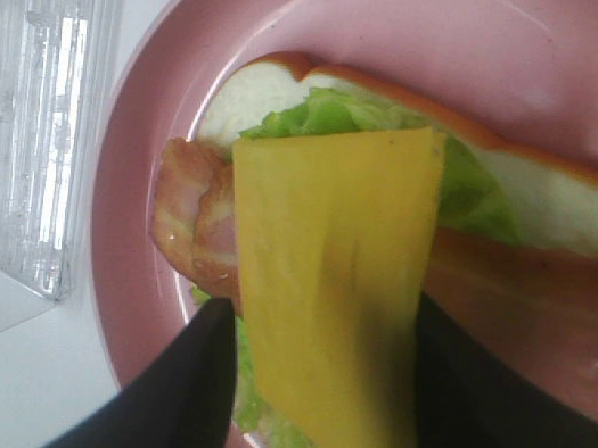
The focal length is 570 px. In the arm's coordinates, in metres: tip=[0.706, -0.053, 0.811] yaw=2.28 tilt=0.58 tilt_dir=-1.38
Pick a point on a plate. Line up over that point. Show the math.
Plate: at (497, 25)
Going straight down, the gripper lands at: (402, 270)
Error right in the picture ≈ 0.027 m
Error up in the picture ≈ 0.072 m
Picture right, in the arm's axes = (cos(yaw), sin(yaw)) = (cos(2.28), sin(2.28)) = (-0.651, 0.759)
Picture up, in the arm's axes = (-sin(yaw), cos(yaw)) = (-0.759, -0.651)
Move = error right * picture right + error up * picture up = 0.027 * (-0.651, 0.759) + 0.072 * (-0.759, -0.651) = (-0.072, -0.026) m
New position = tip + move = (0.706, -0.053) + (-0.072, -0.026) = (0.634, -0.079) m
Distance to move = sqrt((-0.072)^2 + (-0.026)^2) = 0.077 m
Lined up before the move (within 0.02 m)? 0.077 >= 0.02, so no
